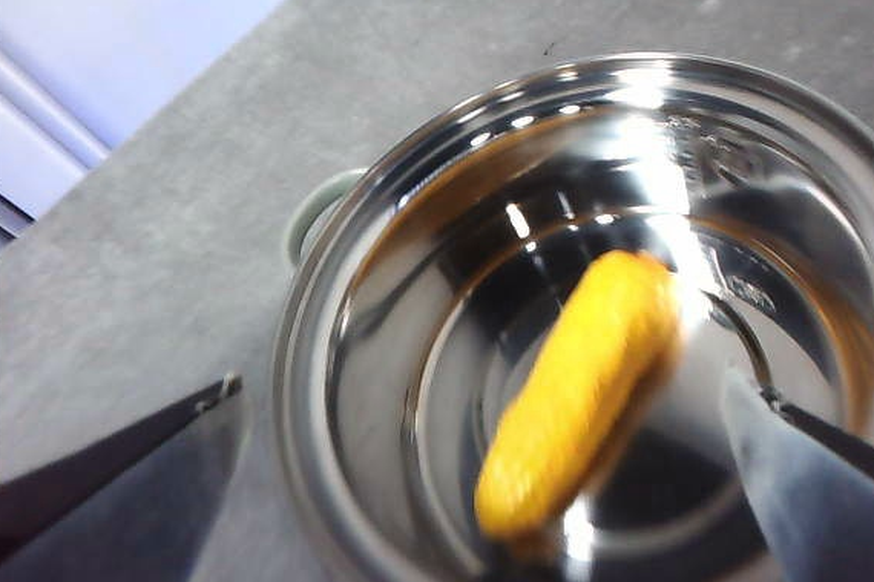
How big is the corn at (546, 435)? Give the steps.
Physical span ≈ 13.1 cm
Endpoints: (485, 534), (656, 261)
Apparent span = √((656 - 485)² + (534 - 261)²) = 322 px
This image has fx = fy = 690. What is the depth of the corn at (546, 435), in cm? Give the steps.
Distance = focal length × physical span / apparent span = 690 × 13.1 / 322 = 28.1 cm
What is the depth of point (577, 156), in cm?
32.0
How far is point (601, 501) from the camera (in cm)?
29.9
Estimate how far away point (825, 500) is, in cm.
10.1
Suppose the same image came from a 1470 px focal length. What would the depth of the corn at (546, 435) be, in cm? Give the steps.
Distance = focal length × physical span / apparent span = 1470 × 13.1 / 322 = 59.8 cm
